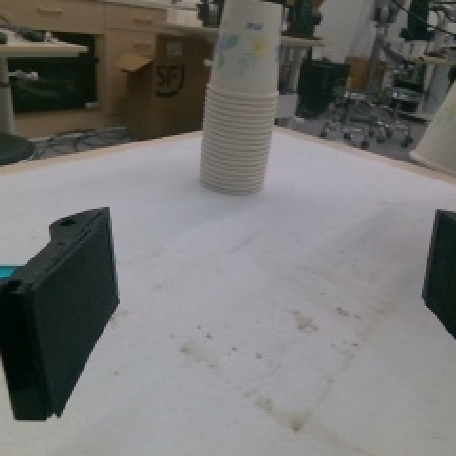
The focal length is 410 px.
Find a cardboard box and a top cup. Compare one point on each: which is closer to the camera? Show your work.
Cardboard box: at (168, 76), depth ≈ 259.7 cm
Top cup: at (249, 38), depth ≈ 37.0 cm
Compare the depths: 37.0 < 259.7
Answer: top cup
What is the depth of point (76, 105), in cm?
276.8
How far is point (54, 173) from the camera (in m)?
0.42
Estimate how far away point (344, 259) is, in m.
0.33
